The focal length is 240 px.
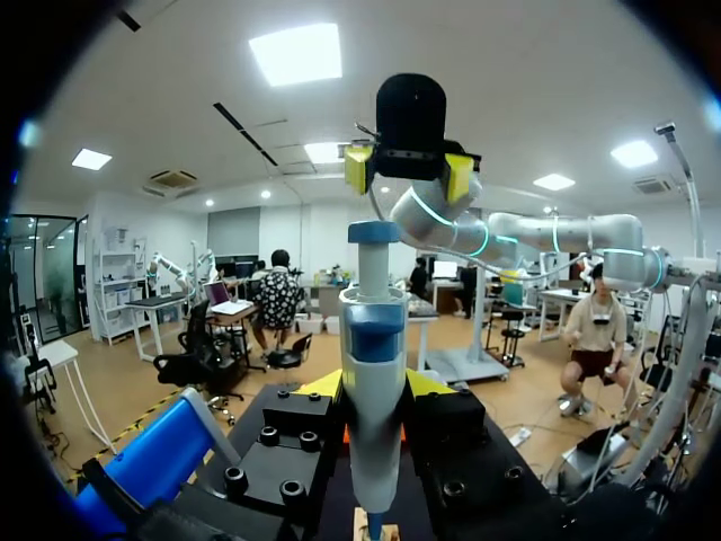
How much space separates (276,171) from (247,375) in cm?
306.3

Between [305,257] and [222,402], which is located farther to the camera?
[305,257]

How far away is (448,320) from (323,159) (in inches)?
146.72

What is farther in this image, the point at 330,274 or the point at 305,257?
the point at 305,257

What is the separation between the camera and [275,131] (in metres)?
2.10

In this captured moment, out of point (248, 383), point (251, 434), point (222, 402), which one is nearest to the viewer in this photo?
point (251, 434)

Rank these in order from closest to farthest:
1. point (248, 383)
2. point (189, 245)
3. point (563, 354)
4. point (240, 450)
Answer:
1. point (240, 450)
2. point (248, 383)
3. point (563, 354)
4. point (189, 245)

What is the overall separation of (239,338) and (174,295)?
1.16 meters

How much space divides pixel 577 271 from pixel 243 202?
8606 millimetres

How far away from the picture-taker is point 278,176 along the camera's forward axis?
3.52m

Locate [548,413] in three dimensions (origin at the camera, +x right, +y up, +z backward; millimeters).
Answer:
(1461, -1088, -1358)

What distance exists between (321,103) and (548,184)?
3.86 m

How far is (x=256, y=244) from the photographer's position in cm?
518.4

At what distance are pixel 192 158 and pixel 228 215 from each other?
3157mm

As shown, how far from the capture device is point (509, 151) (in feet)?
7.89

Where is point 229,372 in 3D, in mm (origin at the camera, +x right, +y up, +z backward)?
(-1541, -977, -2119)

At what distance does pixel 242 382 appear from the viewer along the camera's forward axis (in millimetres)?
1982

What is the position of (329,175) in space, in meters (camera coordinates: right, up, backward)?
(-0.692, 1.740, -3.584)

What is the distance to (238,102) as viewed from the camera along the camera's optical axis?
141.1 centimetres

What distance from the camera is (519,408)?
1.52m

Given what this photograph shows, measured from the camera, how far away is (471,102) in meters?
1.56

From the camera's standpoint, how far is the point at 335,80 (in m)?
1.39
